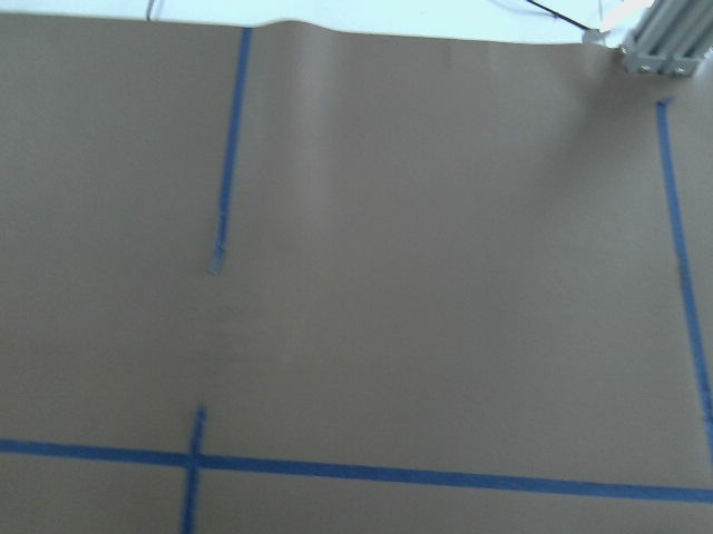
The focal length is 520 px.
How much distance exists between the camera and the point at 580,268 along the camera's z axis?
1.460 feet

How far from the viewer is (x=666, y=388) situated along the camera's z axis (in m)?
0.41

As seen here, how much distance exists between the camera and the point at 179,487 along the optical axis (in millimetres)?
393

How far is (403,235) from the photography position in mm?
455

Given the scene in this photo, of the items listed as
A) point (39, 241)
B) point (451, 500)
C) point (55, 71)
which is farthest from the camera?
point (55, 71)

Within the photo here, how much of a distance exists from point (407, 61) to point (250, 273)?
10.17 inches

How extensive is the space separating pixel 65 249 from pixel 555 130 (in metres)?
0.46

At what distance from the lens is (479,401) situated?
16.22 inches

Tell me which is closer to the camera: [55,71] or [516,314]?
[516,314]

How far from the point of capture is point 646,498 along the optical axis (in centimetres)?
38.9

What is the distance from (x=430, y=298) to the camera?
0.44m

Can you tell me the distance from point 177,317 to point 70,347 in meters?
0.09

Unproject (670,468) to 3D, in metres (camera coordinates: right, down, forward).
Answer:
(0.240, 0.153, 0.396)

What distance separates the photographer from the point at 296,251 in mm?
450

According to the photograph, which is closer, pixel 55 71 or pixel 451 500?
pixel 451 500

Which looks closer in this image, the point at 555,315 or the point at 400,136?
the point at 555,315

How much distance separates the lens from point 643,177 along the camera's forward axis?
471mm

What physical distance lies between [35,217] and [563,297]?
467 mm

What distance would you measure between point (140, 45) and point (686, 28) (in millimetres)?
502

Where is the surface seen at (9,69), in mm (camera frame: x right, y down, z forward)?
(-341, -197, 506)

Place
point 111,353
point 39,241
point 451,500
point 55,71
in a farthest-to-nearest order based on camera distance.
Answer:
point 55,71 > point 39,241 > point 111,353 > point 451,500

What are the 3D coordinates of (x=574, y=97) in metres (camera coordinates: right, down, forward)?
(0.208, -0.166, 0.496)

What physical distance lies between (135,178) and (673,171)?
1.611 ft
